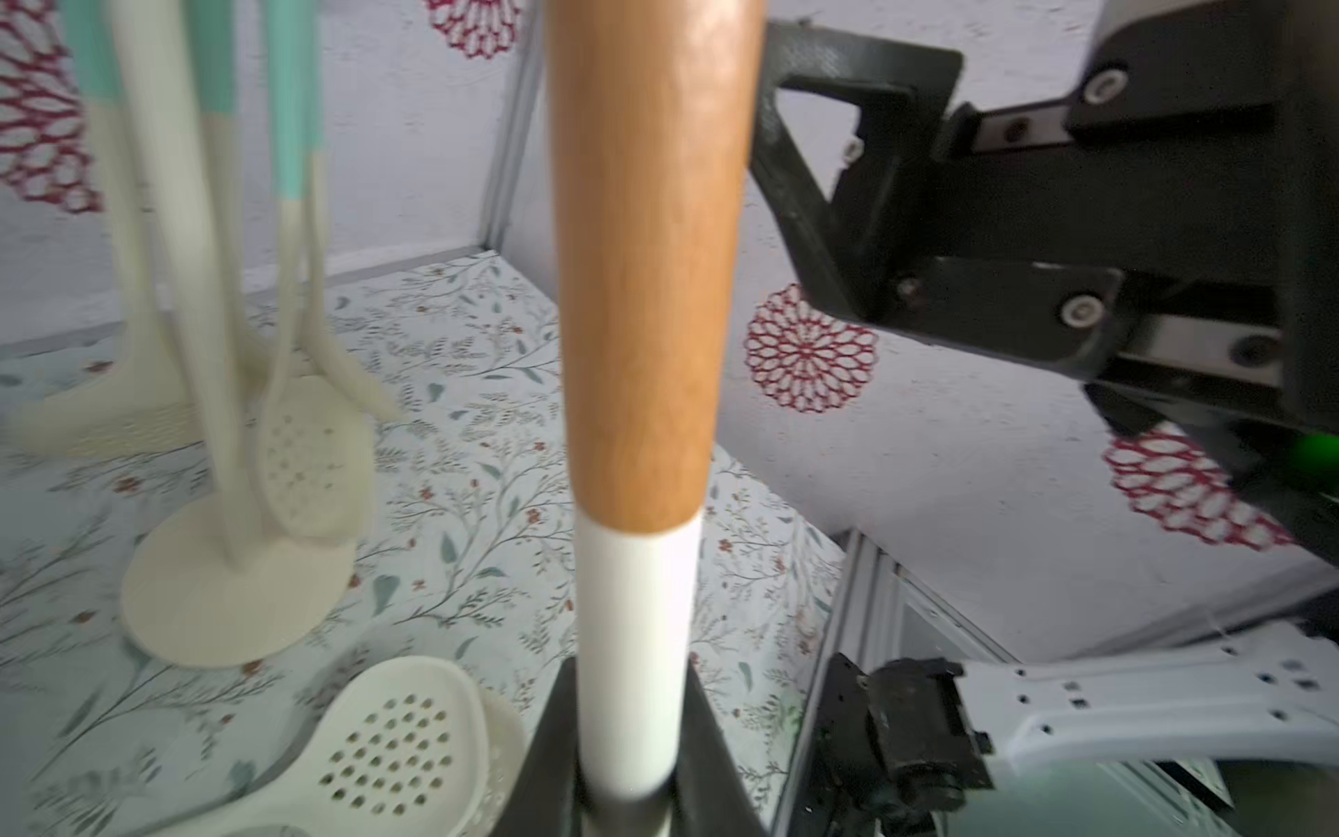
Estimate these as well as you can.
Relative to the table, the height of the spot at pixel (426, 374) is 0.0 inches.
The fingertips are 12.7 inches off the table.
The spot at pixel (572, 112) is 15.9 inches above the table.
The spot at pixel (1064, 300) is 15.9 inches above the table.
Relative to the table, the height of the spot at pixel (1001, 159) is 16.4 inches.
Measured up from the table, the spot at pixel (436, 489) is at 0.0 inches.
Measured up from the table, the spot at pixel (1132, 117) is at 17.1 inches.
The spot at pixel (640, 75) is 16.1 inches above the table.
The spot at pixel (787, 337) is 6.3 inches above the table.
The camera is 16.3 inches above the table.
